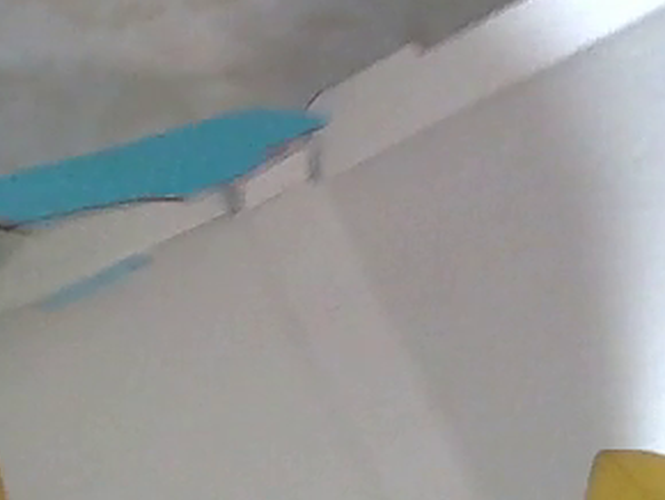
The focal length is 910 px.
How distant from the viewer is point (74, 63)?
9.78 inches

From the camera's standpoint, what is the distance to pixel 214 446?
246mm

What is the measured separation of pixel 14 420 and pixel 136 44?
0.358ft

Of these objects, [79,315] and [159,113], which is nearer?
[79,315]

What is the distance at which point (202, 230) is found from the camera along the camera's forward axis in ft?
0.82

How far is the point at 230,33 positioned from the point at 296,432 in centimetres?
11.9

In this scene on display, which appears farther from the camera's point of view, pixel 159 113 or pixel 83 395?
pixel 159 113

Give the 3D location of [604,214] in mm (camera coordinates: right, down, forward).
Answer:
(72, -10, 244)

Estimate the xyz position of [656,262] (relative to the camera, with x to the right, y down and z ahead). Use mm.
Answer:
(85, 3, 244)

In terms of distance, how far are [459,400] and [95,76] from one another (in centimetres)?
13.9

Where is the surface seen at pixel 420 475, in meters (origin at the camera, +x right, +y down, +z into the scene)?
(0.025, 0.063, 0.264)

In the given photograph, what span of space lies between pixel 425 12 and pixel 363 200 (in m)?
0.08

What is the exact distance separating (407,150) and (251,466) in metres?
0.10

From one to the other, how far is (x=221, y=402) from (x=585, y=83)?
0.13 meters

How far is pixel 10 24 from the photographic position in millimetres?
242

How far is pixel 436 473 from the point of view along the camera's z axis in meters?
0.27

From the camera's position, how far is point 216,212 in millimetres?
246

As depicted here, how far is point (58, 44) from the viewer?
9.72 inches

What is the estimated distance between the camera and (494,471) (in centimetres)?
26.6

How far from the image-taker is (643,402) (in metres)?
0.25
